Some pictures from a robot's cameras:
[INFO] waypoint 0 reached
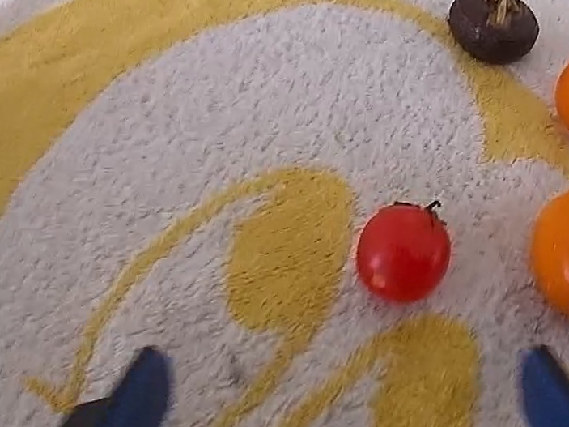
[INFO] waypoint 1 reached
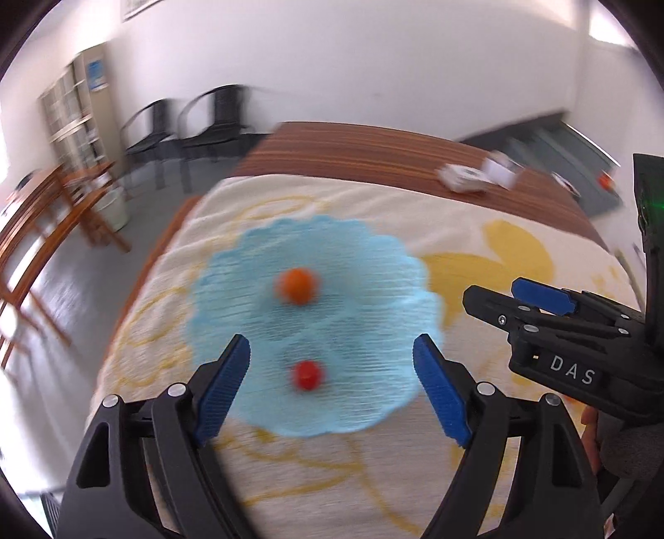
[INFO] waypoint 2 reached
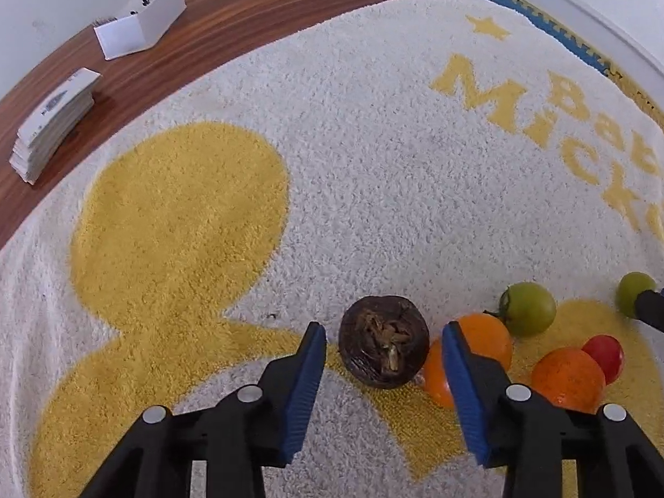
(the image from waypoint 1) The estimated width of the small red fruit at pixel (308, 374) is 2.6 cm.
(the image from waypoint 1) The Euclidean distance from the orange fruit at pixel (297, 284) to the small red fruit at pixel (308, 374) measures 8.5 cm.
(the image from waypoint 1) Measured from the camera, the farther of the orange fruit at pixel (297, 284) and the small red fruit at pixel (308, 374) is the orange fruit.
